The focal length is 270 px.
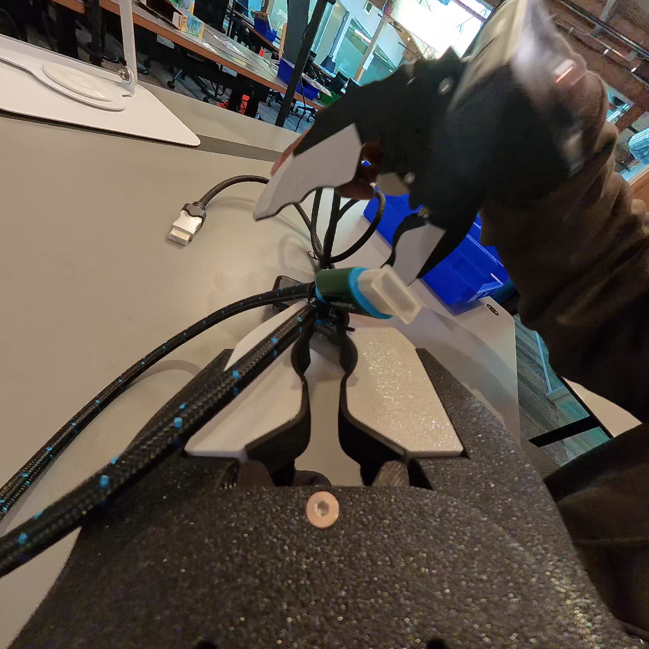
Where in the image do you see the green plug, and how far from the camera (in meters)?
(355, 293), 0.085 meters

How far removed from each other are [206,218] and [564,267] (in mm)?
355

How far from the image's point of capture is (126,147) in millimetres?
298

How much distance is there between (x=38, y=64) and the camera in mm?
299

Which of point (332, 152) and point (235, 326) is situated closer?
point (332, 152)

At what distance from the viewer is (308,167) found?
17.1cm

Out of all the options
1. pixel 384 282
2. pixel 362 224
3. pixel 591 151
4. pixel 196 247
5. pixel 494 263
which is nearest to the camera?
pixel 384 282

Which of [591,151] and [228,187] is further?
[228,187]

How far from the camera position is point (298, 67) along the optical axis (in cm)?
67.1

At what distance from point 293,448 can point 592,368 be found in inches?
14.47

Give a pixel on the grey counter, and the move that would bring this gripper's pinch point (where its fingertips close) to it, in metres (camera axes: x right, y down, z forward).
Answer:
[105,281], offset (-0.150, -0.020, 0.043)

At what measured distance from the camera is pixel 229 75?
167.3 cm

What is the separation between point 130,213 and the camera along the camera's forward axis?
0.239m

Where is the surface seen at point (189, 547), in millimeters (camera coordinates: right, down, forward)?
(-22, 37, 45)

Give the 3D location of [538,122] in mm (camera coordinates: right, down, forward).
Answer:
(60, -57, 76)

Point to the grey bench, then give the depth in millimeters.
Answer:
(105, 245), 204 millimeters

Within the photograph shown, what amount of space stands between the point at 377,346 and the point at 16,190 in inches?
11.06

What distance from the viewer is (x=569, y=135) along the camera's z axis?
0.255 ft

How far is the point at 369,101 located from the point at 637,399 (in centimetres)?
36.9

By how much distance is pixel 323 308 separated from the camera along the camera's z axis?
0.346 feet
